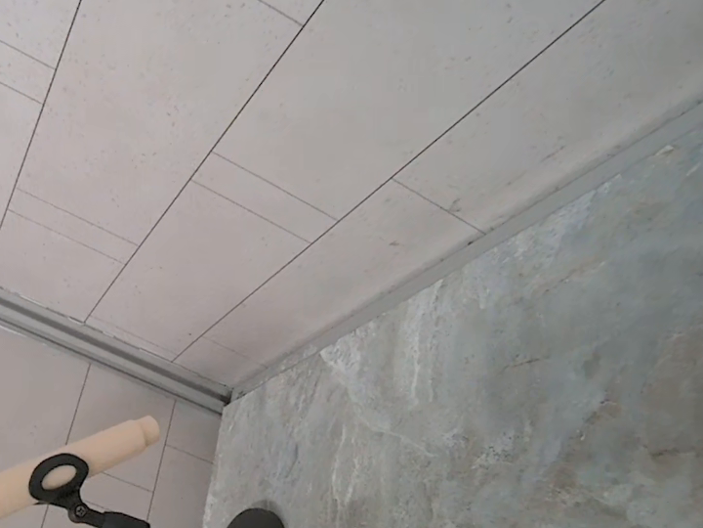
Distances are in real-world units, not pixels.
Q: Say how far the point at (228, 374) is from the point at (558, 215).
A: ~0.407 m
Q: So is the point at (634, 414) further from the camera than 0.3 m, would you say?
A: Yes
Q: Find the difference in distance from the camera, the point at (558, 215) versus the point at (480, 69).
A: ~0.072 m
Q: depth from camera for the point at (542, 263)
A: ~0.507 m
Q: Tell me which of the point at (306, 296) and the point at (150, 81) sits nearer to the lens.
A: The point at (150, 81)
